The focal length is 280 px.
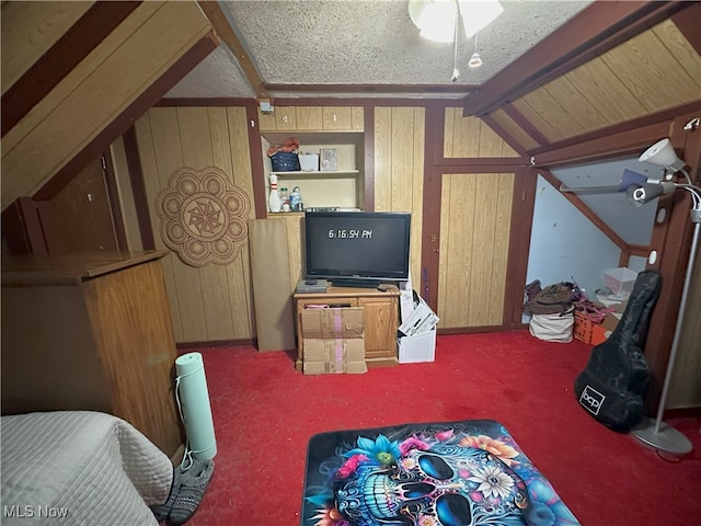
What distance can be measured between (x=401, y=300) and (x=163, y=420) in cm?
188

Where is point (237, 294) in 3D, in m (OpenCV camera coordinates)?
(-1.13, 0.31, 2.76)

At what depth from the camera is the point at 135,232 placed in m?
2.57

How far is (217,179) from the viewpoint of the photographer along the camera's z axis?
2533 mm

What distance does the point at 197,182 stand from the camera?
2527 mm

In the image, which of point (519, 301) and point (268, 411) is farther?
point (519, 301)

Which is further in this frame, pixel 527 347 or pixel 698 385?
pixel 527 347

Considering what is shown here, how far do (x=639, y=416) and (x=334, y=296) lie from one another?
210 cm

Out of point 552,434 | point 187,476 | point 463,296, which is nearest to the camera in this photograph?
point 187,476

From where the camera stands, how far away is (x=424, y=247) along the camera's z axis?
2818 millimetres

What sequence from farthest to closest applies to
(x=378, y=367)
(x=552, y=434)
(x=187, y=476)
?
(x=378, y=367), (x=552, y=434), (x=187, y=476)

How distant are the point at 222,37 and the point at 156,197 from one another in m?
1.63

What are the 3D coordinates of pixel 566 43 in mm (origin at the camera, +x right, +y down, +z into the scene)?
(1168, -1186, 1492)

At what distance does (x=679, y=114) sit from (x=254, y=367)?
3356 millimetres

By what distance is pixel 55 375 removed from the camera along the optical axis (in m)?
1.06

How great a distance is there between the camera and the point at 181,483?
1382mm

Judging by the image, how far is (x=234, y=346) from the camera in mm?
2832

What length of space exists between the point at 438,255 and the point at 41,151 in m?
2.89

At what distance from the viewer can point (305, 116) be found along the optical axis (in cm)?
252

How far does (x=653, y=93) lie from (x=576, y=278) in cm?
202

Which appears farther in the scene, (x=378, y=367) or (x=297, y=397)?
(x=378, y=367)

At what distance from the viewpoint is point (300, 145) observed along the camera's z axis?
2844 millimetres

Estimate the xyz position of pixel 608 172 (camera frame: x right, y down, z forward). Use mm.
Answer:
(2120, -743, 2271)
